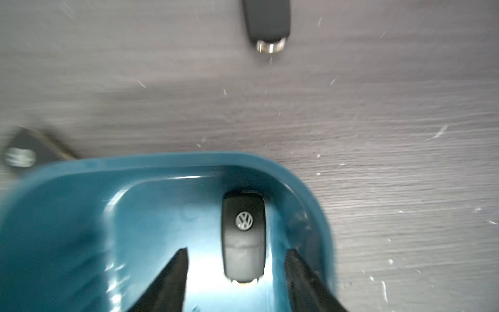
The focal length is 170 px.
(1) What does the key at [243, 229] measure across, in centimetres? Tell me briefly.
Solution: Close to 3.1 cm.
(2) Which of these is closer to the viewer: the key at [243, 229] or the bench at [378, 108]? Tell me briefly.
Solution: The key is in front.
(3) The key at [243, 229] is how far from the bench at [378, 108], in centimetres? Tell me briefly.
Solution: I get 14.6 cm.
